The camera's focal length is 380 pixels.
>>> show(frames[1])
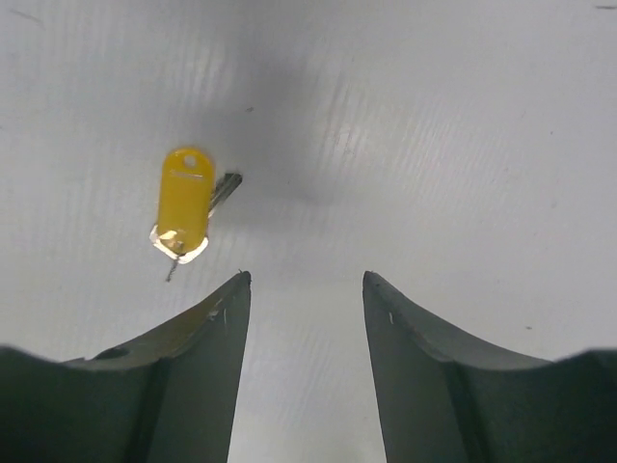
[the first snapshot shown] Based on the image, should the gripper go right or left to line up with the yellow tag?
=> left
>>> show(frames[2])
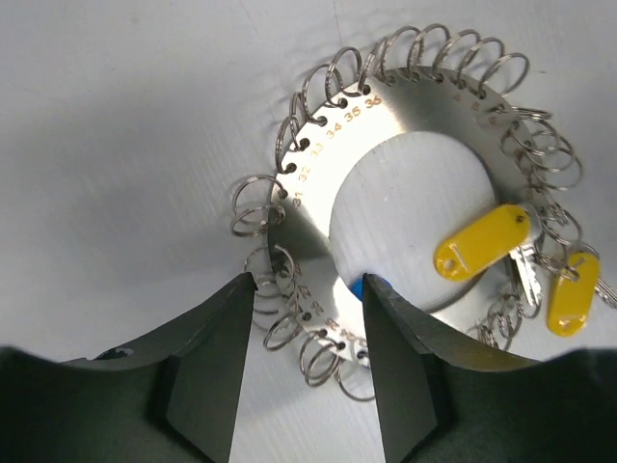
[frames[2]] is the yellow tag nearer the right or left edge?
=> right
